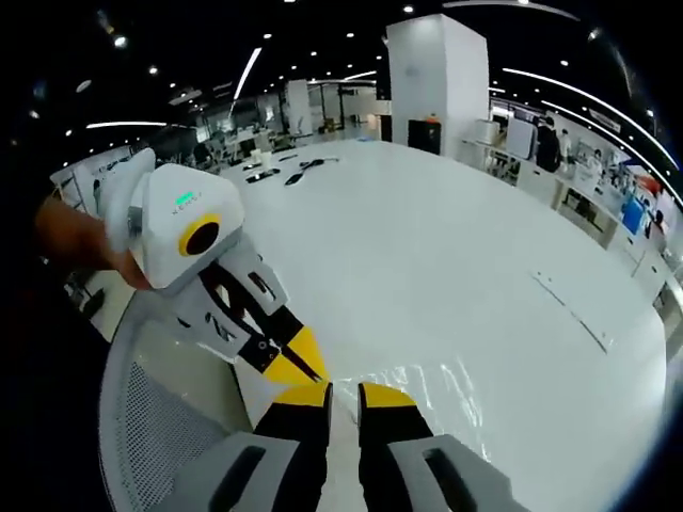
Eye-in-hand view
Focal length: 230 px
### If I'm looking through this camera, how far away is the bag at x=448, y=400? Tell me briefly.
The bag at x=448, y=400 sits 22.9 cm from the camera.

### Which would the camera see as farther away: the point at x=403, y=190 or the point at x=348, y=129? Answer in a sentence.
Between the point at x=403, y=190 and the point at x=348, y=129, the more distant from the lens is the point at x=348, y=129.

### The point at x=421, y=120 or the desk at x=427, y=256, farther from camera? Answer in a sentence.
Of the point at x=421, y=120 and the desk at x=427, y=256, the more distant from the viewpoint is the point at x=421, y=120.

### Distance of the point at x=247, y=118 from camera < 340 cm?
no

